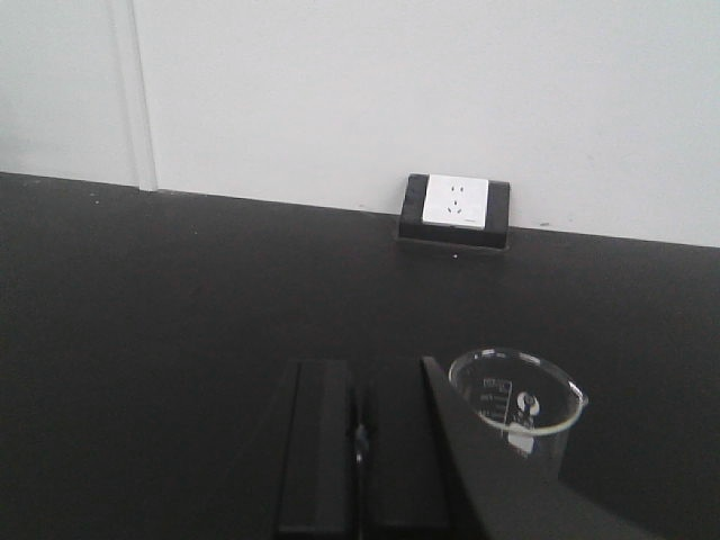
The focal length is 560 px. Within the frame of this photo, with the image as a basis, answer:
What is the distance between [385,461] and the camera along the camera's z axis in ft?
0.276

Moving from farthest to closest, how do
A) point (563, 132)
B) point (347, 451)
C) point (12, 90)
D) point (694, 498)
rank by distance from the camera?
point (12, 90)
point (563, 132)
point (694, 498)
point (347, 451)

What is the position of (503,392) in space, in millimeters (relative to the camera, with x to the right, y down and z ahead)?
(96, 94, 372)

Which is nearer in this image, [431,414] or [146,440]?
[431,414]

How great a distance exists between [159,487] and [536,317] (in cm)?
39.5

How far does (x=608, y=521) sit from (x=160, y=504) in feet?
1.179

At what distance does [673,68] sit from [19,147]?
39.57 inches

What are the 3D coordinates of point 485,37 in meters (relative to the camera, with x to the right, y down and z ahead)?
(0.164, -0.279, 0.725)

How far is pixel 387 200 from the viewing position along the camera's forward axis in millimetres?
847

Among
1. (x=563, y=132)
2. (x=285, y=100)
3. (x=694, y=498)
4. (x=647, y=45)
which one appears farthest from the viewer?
(x=285, y=100)

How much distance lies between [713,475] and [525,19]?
0.551 meters

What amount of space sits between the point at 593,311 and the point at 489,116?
1.008 feet

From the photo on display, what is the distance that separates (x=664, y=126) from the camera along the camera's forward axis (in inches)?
28.37

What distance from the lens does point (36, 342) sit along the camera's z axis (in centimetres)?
52.3

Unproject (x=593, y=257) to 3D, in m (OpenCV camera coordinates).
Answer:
(0.308, 0.006, 0.733)

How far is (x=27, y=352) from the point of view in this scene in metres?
0.508

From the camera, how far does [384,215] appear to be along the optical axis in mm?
847

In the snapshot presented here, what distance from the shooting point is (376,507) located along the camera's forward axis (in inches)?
2.94

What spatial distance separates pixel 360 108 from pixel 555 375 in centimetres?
54.4

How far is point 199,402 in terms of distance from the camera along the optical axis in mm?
451

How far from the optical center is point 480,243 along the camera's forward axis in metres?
0.750

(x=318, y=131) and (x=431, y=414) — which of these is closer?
(x=431, y=414)

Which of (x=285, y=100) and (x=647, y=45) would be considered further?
(x=285, y=100)
